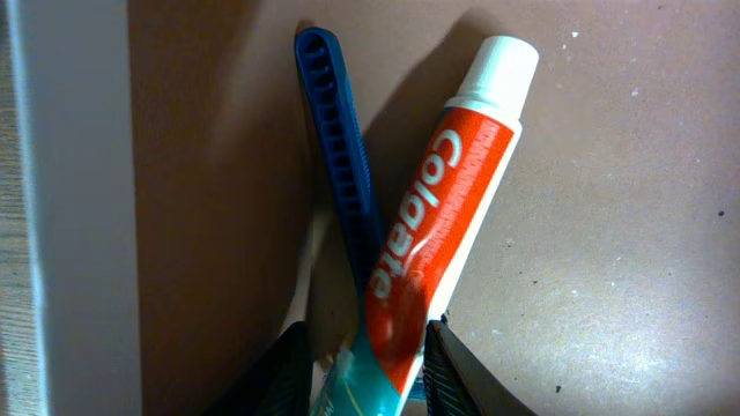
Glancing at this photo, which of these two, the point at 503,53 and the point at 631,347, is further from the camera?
the point at 631,347

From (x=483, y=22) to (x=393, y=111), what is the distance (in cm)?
3.7

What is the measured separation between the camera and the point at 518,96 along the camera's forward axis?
98mm

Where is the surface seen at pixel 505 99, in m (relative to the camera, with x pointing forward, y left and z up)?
(0.096, -0.034, 0.028)

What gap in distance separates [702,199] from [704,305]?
1.29 inches

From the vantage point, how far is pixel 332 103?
0.349 feet

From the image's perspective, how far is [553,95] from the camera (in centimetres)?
11.2

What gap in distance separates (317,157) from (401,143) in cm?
2.7

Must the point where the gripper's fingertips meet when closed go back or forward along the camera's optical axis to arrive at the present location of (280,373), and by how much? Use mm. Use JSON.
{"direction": "back", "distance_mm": 27}

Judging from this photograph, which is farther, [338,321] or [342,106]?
[338,321]

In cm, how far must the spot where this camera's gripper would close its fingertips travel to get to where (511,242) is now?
5.6

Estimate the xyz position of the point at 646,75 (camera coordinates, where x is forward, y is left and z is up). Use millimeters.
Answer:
(107, -79, 38)

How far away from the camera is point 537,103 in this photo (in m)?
0.113

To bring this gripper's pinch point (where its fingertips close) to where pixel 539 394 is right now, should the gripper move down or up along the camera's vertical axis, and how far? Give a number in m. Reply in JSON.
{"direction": "down", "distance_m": 0.029}

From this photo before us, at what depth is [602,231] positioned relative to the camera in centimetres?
11.4

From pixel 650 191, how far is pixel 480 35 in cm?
6.9

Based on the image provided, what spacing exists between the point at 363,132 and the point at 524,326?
0.082 m

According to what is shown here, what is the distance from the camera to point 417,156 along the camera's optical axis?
120 mm

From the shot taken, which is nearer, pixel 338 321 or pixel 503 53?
pixel 503 53

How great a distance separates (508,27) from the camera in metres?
0.111

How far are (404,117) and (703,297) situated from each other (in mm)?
106

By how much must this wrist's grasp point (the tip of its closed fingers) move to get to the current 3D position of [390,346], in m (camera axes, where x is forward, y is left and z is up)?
(-0.003, -0.006, 0.000)

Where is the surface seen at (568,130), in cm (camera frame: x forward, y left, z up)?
(11.2, -5.9, 2.4)

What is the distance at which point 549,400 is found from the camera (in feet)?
0.408

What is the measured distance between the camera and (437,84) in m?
0.116
